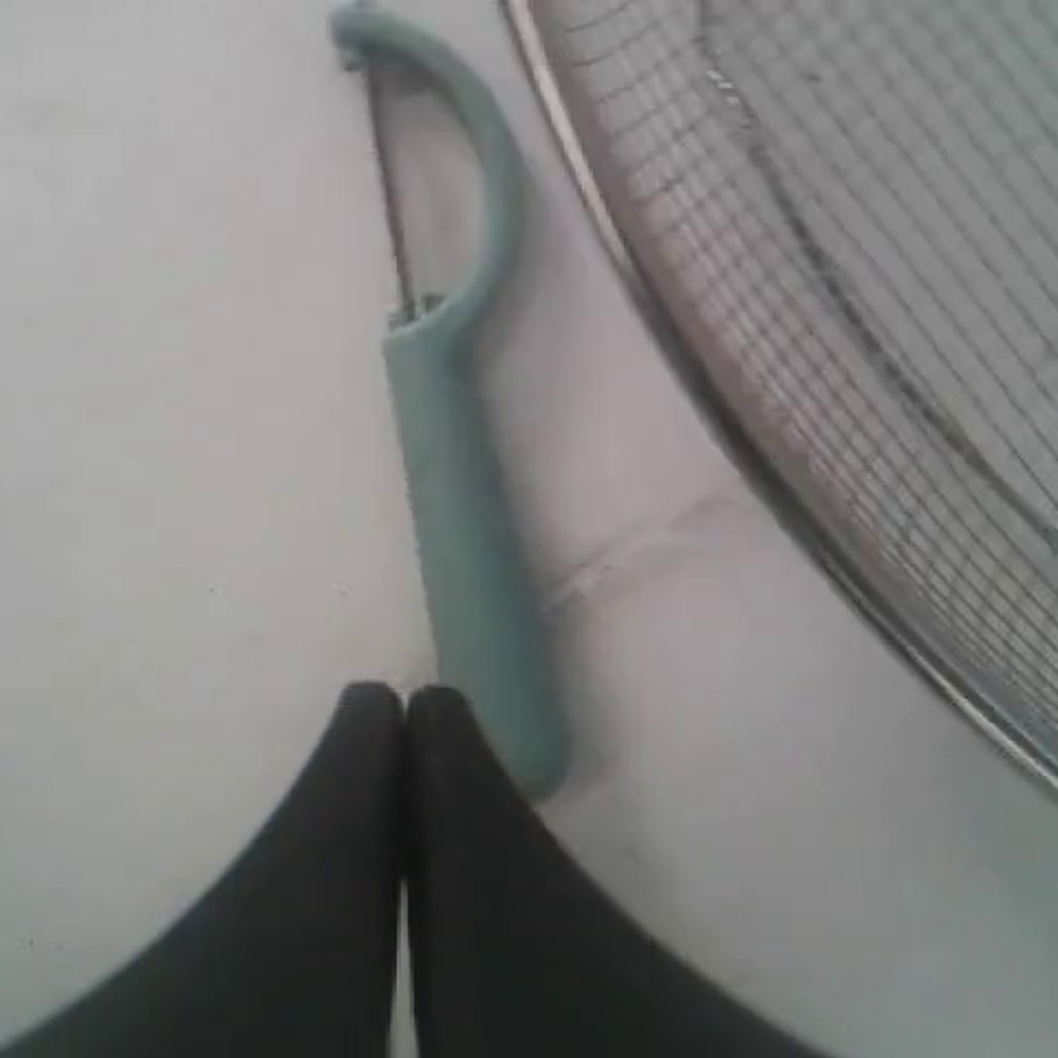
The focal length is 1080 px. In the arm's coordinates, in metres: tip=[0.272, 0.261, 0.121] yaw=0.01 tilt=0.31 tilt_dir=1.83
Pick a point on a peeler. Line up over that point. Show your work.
Peeler: pixel (459, 441)
Where the gripper would land: (426, 606)
Offset right in the picture ≈ 0.005 m
Offset up in the picture ≈ 0.034 m
Picture right, in the arm's axes = (cos(yaw), sin(yaw)) = (cos(0.01), sin(0.01)) = (1.000, 0.010)
Picture up, in the arm's axes = (-sin(yaw), cos(yaw)) = (-0.010, 1.000)
Move = offset right · picture right + offset up · picture up = 0.005 · (1.000, 0.010) + 0.034 · (-0.010, 1.000) = (0.005, 0.034) m
New position = tip + move = (0.272, 0.261) + (0.005, 0.034) = (0.277, 0.295) m
Distance to move = √(0.005² + 0.034²) = 0.034 m
Lined up before moving (within 0.02 m)? 0.034 ≥ 0.02, so no
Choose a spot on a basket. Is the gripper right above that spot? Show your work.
Basket: pixel (845, 265)
Where the gripper would land: (426, 606)
Offset right in the picture ≈ 0.082 m
Offset up in the picture ≈ 0.071 m
Picture right, in the arm's axes = (cos(yaw), sin(yaw)) = (cos(0.01), sin(0.01)) = (1.000, 0.010)
Picture up, in the arm's axes = (-sin(yaw), cos(yaw)) = (-0.010, 1.000)
Move = offset right · picture right + offset up · picture up = 0.082 · (1.000, 0.010) + 0.071 · (-0.010, 1.000) = (0.081, 0.072) m
New position = tip + move = (0.272, 0.261) + (0.081, 0.072) = (0.353, 0.333) m
Distance to move = √(0.081² + 0.072²) = 0.108 m
Lined up (within 0.02 m)? 0.108 ≥ 0.02, so no
